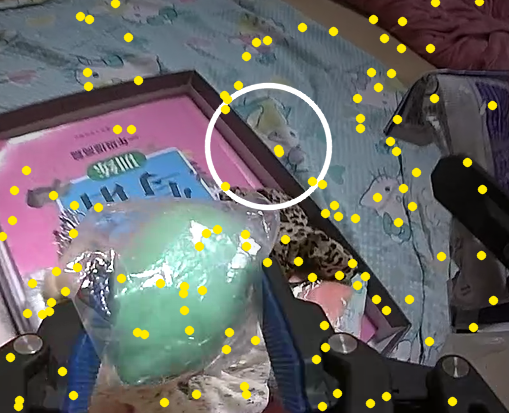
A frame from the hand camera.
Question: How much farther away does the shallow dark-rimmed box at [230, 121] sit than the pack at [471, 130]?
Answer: Roughly 227 mm.

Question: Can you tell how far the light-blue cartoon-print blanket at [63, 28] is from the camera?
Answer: The light-blue cartoon-print blanket at [63, 28] sits about 396 mm away.

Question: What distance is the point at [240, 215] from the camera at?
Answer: Close to 118 mm.

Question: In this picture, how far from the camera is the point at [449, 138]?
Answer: Its depth is about 128 mm.

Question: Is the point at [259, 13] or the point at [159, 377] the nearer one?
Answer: The point at [159, 377] is nearer.

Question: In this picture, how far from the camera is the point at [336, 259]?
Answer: It's 251 mm away.

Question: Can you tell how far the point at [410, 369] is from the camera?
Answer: Close to 81 mm.

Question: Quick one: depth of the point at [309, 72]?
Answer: Approximately 462 mm.

